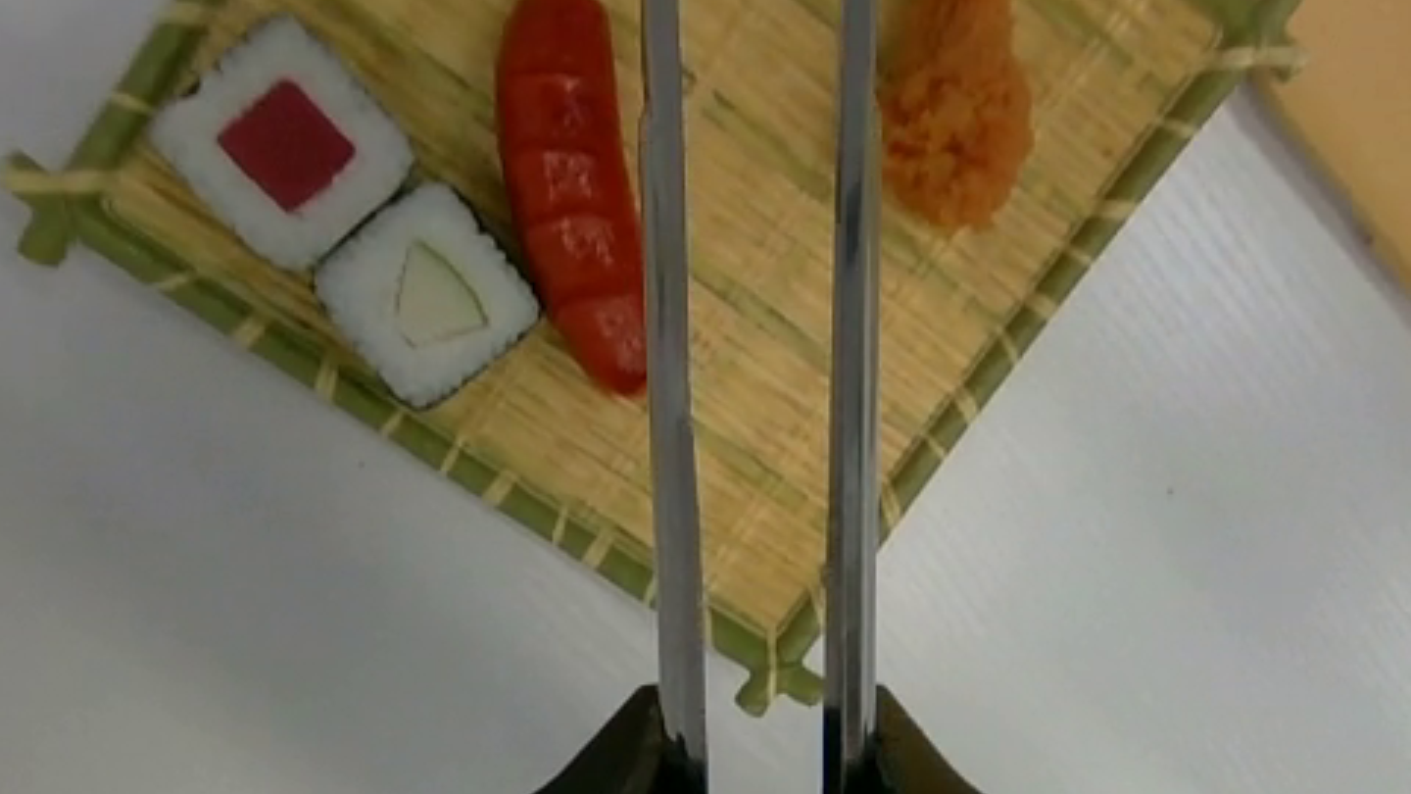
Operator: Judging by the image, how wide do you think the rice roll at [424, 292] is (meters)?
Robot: About 0.039 meters across.
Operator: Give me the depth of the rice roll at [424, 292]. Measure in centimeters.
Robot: Approximately 25.9 centimeters.
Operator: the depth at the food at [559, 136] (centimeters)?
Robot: Approximately 25.3 centimeters.
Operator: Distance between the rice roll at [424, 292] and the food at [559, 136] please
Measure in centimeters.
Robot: That's roughly 4.6 centimeters.
